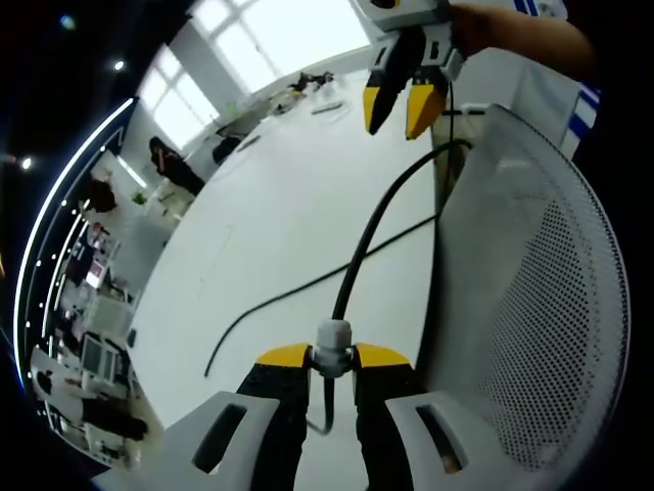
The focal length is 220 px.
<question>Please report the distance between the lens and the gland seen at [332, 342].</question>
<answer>I'd say 10.7 cm.</answer>
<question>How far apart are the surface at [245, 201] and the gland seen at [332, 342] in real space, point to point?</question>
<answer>roughly 69.3 cm</answer>
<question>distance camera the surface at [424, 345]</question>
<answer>It's roughly 26.8 cm from the lens.</answer>
